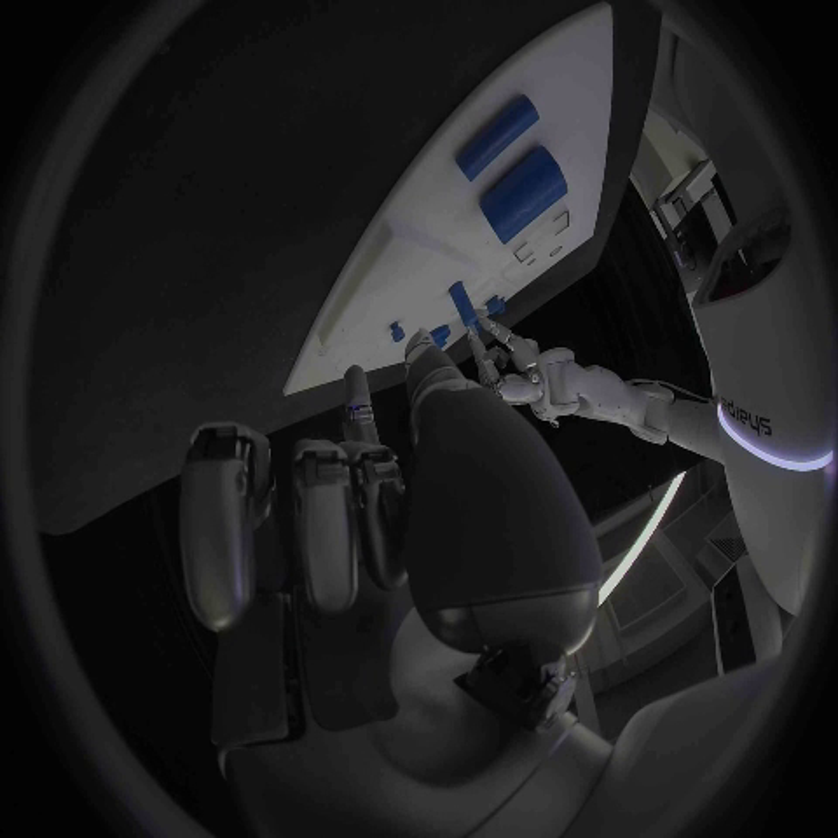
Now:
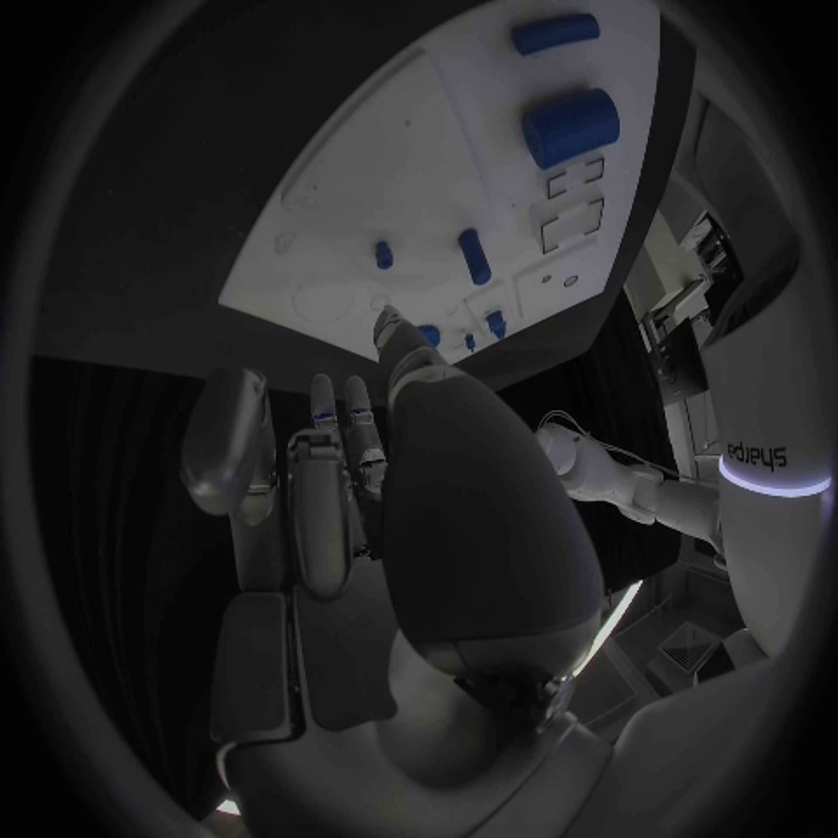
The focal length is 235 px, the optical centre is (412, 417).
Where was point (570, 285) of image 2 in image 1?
[555, 253]
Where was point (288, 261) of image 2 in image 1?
[328, 355]
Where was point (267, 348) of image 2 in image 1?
[319, 394]
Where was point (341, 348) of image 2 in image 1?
[373, 367]
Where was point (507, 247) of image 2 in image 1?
[489, 265]
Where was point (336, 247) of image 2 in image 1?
[360, 341]
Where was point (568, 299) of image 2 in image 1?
[558, 257]
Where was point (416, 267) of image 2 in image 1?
[419, 315]
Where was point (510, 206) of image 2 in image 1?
[484, 247]
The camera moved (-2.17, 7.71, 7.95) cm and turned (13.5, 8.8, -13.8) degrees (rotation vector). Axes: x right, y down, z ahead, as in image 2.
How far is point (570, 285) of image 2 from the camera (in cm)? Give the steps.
Same point in image 1: (555, 253)
Lens distortion: too large to triangulate
Depth by eye ≈ 27.1 cm
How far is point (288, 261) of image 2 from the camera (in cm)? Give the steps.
Same point in image 1: (328, 355)
Lens distortion: too large to triangulate
Depth by eye ≈ 15.5 cm
